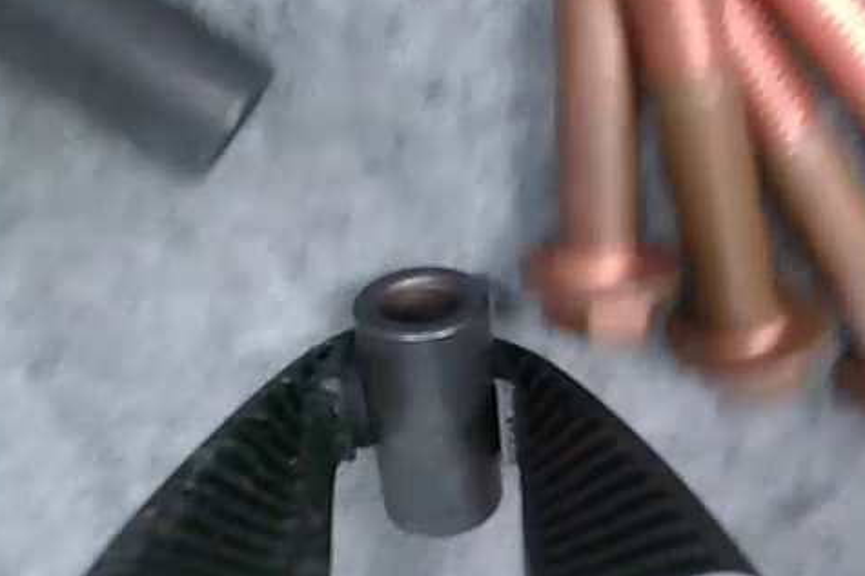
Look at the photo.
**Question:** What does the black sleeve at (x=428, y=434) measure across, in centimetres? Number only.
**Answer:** 1.8

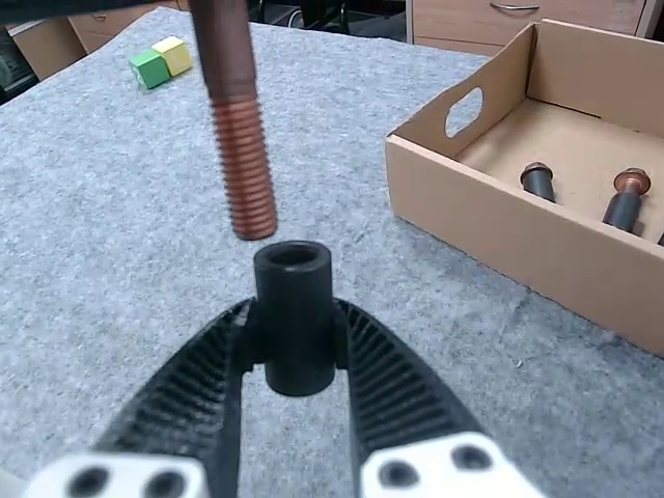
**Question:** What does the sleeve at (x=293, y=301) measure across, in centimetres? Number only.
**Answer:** 2.0

